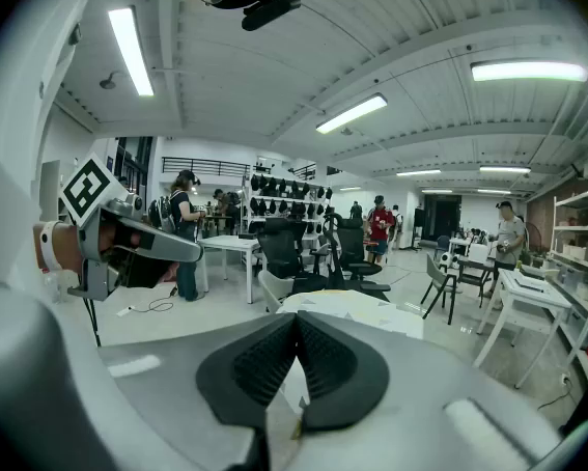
Query: Give the depth of point (292,143) relative to the camera.
[A] 3.4 metres
[B] 1.7 metres
Result: [A] 3.4 metres
Query: Which is closer: the tablecloth at pixel (364,306), point (299,95)?
[A] point (299,95)
[B] the tablecloth at pixel (364,306)
Result: [B] the tablecloth at pixel (364,306)
Query: Depth of point (252,300) from the viewer?
[A] 1.9 metres
[B] 0.2 metres
[C] 0.5 metres
[D] 1.0 metres
Result: [A] 1.9 metres
Query: Could you check if point (346,111) is closer to the camera than 4 metres?
[A] Yes
[B] No
Result: [A] Yes
